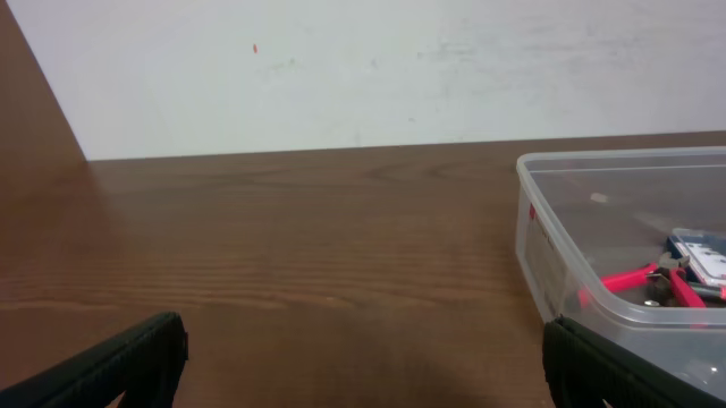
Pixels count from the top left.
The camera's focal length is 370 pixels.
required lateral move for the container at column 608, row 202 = Right.
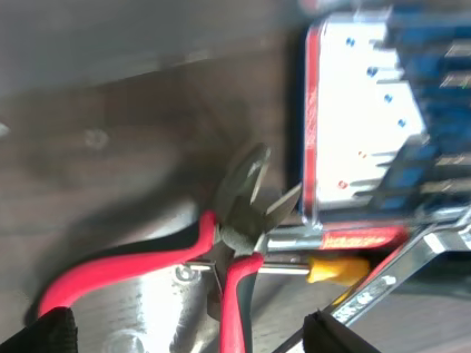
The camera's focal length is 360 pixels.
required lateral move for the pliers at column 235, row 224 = Right.
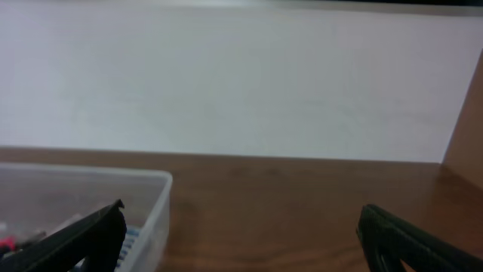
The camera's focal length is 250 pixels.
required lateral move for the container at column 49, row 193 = Left.
